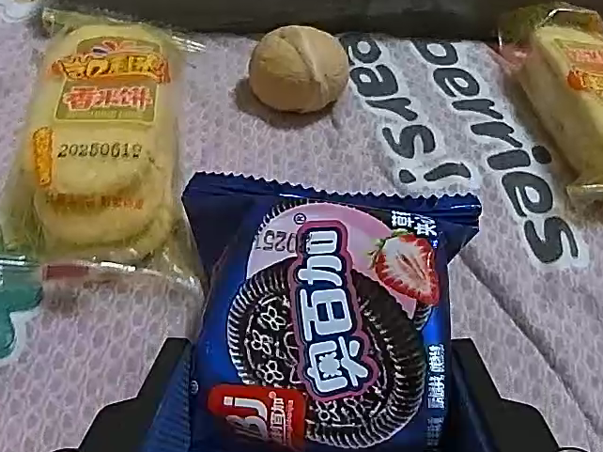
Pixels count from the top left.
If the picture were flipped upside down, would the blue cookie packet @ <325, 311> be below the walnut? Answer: no
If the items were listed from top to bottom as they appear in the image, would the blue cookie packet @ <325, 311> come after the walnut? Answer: yes
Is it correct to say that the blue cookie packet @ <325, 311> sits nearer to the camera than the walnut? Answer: yes
